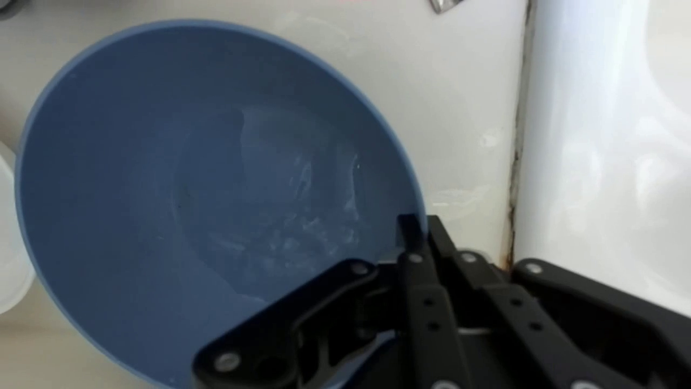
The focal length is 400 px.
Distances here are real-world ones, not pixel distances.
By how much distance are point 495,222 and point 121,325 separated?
18.4 cm

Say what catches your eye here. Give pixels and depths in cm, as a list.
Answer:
- white container (11,243): 24.7 cm
- blue bowl (135,178): 19.0 cm

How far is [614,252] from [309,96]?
0.532ft

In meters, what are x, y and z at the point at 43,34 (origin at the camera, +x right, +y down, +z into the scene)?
(-0.164, -0.087, 0.213)

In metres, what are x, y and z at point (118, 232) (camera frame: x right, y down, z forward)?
(-0.109, 0.017, 0.188)

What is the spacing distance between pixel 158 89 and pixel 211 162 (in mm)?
48

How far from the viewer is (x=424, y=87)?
0.630ft

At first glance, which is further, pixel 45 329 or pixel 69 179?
pixel 45 329

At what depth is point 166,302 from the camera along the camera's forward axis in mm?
194

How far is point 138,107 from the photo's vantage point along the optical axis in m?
0.169

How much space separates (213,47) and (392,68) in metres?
0.085

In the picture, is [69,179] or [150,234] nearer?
[69,179]

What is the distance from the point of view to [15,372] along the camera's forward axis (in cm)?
23.2

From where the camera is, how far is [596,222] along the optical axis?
188mm

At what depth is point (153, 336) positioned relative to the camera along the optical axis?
18.1 cm

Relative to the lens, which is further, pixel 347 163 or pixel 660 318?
pixel 347 163

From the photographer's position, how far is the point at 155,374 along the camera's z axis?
6.71 inches

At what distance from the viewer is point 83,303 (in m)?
0.168
